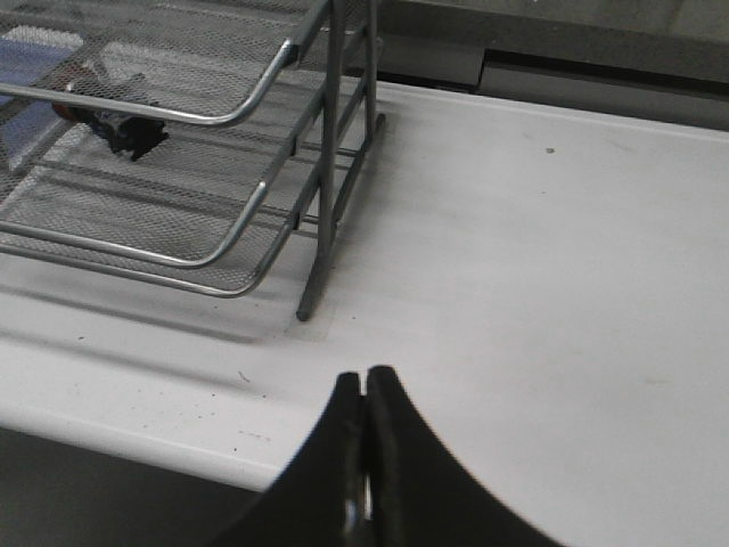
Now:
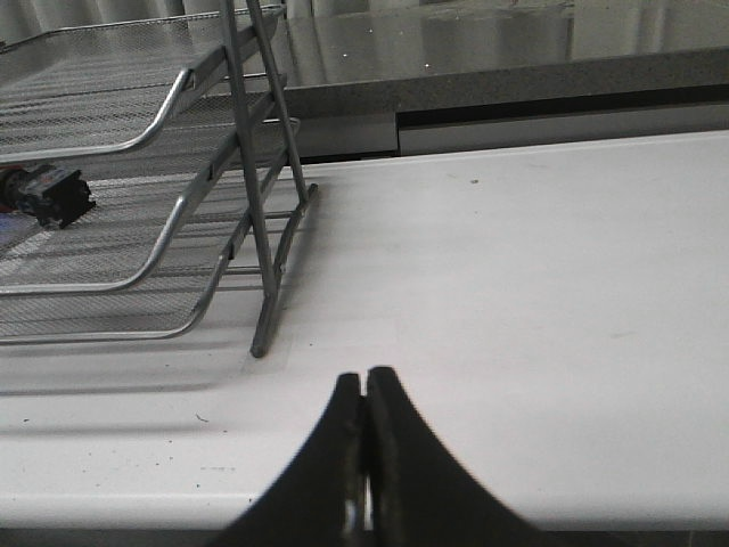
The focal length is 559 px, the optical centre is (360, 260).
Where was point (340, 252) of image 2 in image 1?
[396, 210]
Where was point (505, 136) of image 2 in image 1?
[596, 99]
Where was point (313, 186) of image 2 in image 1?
[382, 117]
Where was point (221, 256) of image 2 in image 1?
[286, 226]
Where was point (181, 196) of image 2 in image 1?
[262, 180]
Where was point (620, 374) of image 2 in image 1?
[644, 429]
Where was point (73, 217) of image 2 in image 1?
[145, 150]
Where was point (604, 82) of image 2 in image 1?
[722, 69]
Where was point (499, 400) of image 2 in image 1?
[523, 429]
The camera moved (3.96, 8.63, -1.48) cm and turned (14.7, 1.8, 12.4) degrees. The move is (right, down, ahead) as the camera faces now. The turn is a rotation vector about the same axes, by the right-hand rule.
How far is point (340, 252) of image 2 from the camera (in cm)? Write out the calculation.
Same point in image 1: (396, 210)
Lens distortion: small
With the camera's turn undone = (396, 210) rotated by (-14.7, -1.8, -12.4) degrees = (383, 349)
Disparity in y = 349 - 252 = 97 px
Pixels from centre = 349 - 260 = 89 px
Depth = (focal length · move down - pixels from centre · move ahead) / disparity = (559 · 8.63 - 89 · (-1.48)) / 97 = (4824.17 - (-131.72)) / 97 = 4955.89 / 97 = 51.1 cm
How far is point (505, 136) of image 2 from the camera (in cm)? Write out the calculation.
Same point in image 1: (596, 99)
Lens distortion: small
With the camera's turn undone = (596, 99) rotated by (-14.7, -1.8, -12.4) degrees = (542, 205)
Disparity in y = 205 - 136 = 69 px
Pixels from centre = 205 - 260 = -55 px
Depth = (focal length · move down - pixels from centre · move ahead) / disparity = (559 · 8.63 - (-55) · (-1.48)) / 69 = (4824.17 - 81.4) / 69 = 4742.77 / 69 = 68.7 cm
